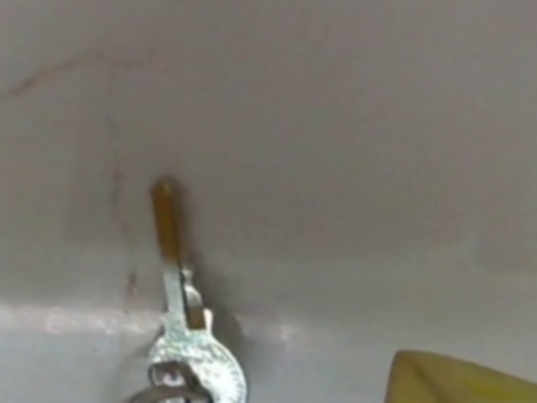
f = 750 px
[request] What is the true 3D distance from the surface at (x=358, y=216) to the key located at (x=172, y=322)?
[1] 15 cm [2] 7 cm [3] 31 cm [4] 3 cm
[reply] 4
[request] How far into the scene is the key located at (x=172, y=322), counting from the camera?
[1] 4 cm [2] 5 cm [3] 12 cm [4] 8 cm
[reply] 3
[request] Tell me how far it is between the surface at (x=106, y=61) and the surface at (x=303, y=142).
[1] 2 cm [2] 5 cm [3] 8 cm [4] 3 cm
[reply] 4
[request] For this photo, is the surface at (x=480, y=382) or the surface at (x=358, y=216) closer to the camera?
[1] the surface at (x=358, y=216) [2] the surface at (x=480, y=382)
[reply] 2
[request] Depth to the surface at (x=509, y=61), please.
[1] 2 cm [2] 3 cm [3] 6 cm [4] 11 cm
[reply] 4
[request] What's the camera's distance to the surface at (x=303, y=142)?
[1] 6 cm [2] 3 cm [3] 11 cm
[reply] 3
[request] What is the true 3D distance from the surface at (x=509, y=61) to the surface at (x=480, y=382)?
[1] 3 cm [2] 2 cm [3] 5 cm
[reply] 3
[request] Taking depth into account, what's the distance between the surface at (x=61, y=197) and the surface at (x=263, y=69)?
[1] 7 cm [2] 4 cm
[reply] 2
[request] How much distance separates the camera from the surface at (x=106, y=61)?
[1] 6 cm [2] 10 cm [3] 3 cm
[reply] 2
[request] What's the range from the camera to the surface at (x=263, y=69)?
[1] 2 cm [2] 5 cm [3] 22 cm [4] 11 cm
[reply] 4
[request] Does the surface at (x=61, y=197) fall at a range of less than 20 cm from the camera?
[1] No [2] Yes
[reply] 2
